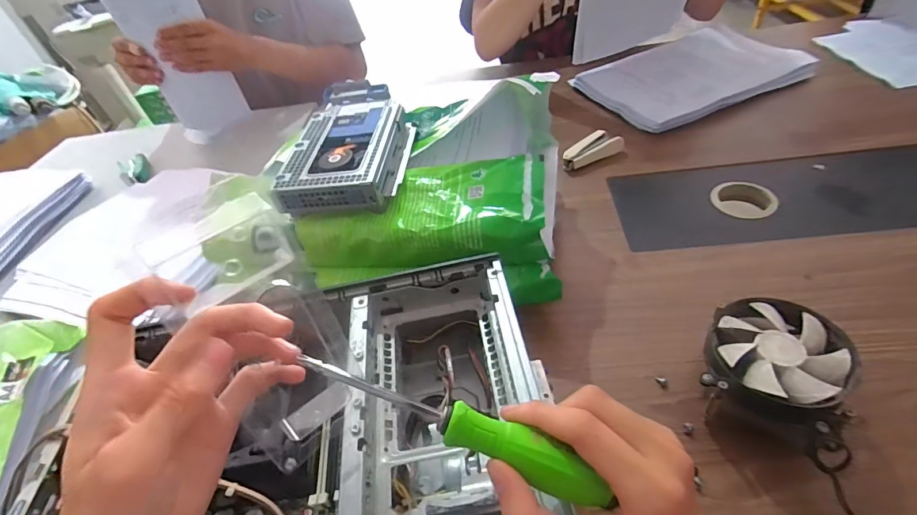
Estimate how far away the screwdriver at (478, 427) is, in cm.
23.1
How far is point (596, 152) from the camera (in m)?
0.646
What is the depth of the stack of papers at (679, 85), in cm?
80.4
